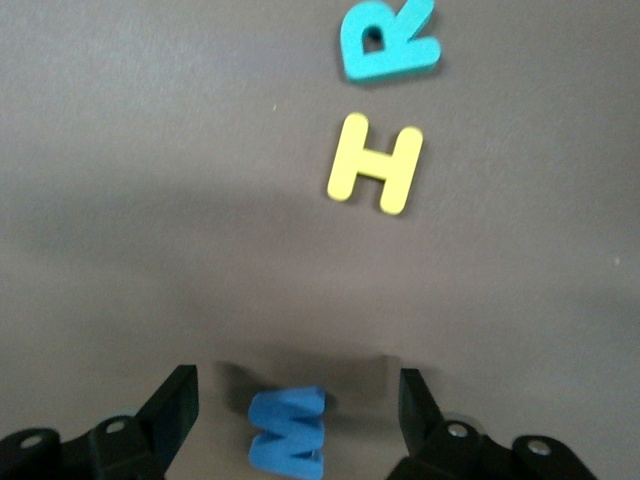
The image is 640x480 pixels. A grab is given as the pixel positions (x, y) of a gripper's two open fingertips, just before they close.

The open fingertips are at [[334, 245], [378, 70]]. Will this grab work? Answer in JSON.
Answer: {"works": false, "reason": "blocked"}

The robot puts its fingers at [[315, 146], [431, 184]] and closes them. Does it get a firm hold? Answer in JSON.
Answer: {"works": true}

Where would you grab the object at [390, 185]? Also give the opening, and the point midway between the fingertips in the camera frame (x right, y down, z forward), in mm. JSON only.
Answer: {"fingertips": [[306, 148], [440, 183]], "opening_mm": 52, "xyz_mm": [19, -30, 145]}

